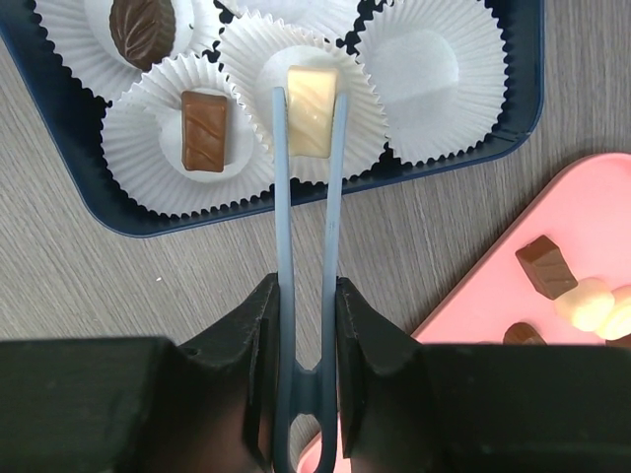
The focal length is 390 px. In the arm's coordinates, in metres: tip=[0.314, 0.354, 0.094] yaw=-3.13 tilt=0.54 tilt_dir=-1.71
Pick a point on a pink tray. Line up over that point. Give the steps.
Pink tray: pixel (582, 211)
Spot straight below the gripper: (300, 224)
Offset right in the image ≈ 0.164 m
Offset up in the image ≈ 0.006 m
Image right, in the arm's axes = (cos(yaw), sin(yaw)) = (cos(-3.13), sin(-3.13)) = (-1.000, -0.012)
Image up, in the arm's axes = (-sin(yaw), cos(yaw)) = (0.012, -1.000)
Move = offset right × image right + offset up × image up = 0.164 × (-1.000, -0.012) + 0.006 × (0.012, -1.000) = (-0.164, -0.008) m
Goal = tip + move = (0.314, 0.354) + (-0.164, -0.008) = (0.150, 0.346) m
Length of the move = √((-0.164)² + (-0.008)²) = 0.164 m
Lined up before the move (within 0.02 m)? 0.164 ≥ 0.02, so no
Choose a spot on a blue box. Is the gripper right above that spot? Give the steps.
Blue box: pixel (71, 112)
Spot straight below the gripper: (300, 224)
Offset right in the image ≈ -0.090 m
Offset up in the image ≈ 0.061 m
Image right, in the arm's axes = (cos(yaw), sin(yaw)) = (cos(-3.13), sin(-3.13)) = (-1.000, -0.012)
Image up, in the arm's axes = (-sin(yaw), cos(yaw)) = (0.012, -1.000)
Move = offset right × image right + offset up × image up = -0.090 × (-1.000, -0.012) + 0.061 × (0.012, -1.000) = (0.091, -0.060) m
Goal = tip + move = (0.314, 0.354) + (0.091, -0.060) = (0.405, 0.294) m
Length of the move = √(0.091² + (-0.060)²) = 0.109 m
Lined up (within 0.02 m)? 0.109 ≥ 0.02, so no
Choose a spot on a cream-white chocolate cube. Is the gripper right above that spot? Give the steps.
Cream-white chocolate cube: pixel (312, 86)
Spot straight below the gripper: (300, 224)
Offset right in the image ≈ 0.003 m
Offset up in the image ≈ 0.071 m
Image right, in the arm's axes = (cos(yaw), sin(yaw)) = (cos(-3.13), sin(-3.13)) = (-1.000, -0.012)
Image up, in the arm's axes = (-sin(yaw), cos(yaw)) = (0.012, -1.000)
Move = offset right × image right + offset up × image up = 0.003 × (-1.000, -0.012) + 0.071 × (0.012, -1.000) = (-0.002, -0.071) m
Goal = tip + move = (0.314, 0.354) + (-0.002, -0.071) = (0.312, 0.283) m
Length of the move = √((-0.002)² + (-0.071)²) = 0.071 m
Lined up (within 0.02 m)? 0.071 ≥ 0.02, so no
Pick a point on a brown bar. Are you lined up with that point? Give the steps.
Brown bar: pixel (204, 112)
Spot straight below the gripper: (300, 224)
Offset right in the image ≈ -0.044 m
Offset up in the image ≈ 0.061 m
Image right, in the arm's axes = (cos(yaw), sin(yaw)) = (cos(-3.13), sin(-3.13)) = (-1.000, -0.012)
Image up, in the arm's axes = (-sin(yaw), cos(yaw)) = (0.012, -1.000)
Move = offset right × image right + offset up × image up = -0.044 × (-1.000, -0.012) + 0.061 × (0.012, -1.000) = (0.045, -0.060) m
Goal = tip + move = (0.314, 0.354) + (0.045, -0.060) = (0.359, 0.294) m
Length of the move = √(0.045² + (-0.060)²) = 0.075 m
Lined up (within 0.02 m)? 0.075 ≥ 0.02, so no
